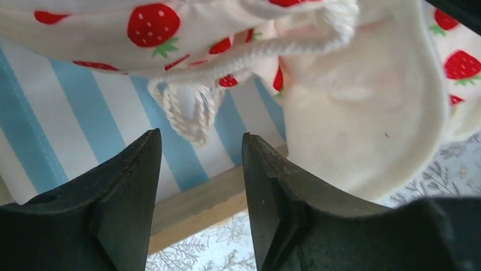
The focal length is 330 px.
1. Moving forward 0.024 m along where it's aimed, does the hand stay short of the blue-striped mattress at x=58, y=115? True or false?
true
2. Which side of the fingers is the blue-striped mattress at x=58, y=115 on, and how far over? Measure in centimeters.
left: 8.5 cm
